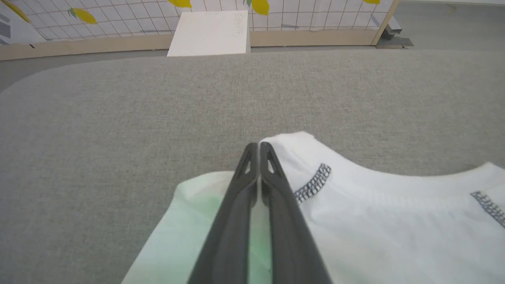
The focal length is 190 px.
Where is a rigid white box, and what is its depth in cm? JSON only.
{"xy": [209, 33], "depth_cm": 57.7}
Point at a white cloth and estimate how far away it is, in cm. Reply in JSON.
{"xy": [375, 220], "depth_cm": 11.7}
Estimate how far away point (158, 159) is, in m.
0.15
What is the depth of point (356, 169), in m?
0.13
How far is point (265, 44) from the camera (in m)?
0.74
